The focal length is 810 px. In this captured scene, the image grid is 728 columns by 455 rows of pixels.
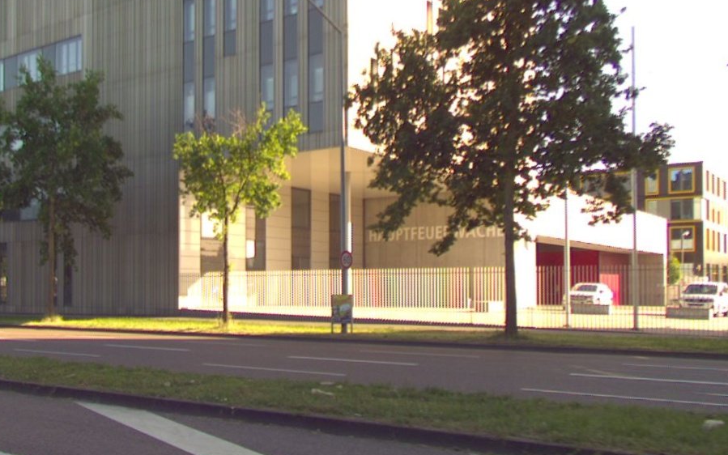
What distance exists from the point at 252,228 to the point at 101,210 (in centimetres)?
969

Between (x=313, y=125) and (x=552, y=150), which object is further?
(x=313, y=125)

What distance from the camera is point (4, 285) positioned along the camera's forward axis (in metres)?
45.8

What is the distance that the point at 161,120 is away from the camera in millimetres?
39365

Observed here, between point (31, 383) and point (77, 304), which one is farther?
point (77, 304)

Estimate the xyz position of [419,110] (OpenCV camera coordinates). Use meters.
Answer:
(1.41, -3.13, 23.14)

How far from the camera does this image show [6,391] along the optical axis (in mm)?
10040

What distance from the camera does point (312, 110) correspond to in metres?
35.0

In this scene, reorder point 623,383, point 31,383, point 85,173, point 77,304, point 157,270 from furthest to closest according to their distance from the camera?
1. point 77,304
2. point 157,270
3. point 85,173
4. point 623,383
5. point 31,383

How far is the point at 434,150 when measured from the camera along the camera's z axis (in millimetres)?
23036

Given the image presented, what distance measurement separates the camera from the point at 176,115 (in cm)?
3883

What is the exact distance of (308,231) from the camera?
48.5m

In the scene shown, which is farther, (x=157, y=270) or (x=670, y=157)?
(x=157, y=270)

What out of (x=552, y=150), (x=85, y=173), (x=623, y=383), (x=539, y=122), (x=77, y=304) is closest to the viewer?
(x=623, y=383)

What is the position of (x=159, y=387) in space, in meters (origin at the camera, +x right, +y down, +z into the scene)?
(-2.47, 1.89, 9.49)

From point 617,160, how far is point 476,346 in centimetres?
582

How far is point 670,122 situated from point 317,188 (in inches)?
1047

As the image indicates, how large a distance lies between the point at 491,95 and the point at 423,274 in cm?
2870

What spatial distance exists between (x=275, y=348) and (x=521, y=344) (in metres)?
6.22

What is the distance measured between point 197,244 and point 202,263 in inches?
40.7

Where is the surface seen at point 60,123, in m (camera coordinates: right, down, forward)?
(-13.14, -4.45, 33.69)

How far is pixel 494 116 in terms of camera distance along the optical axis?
2526 cm

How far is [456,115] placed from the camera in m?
22.9
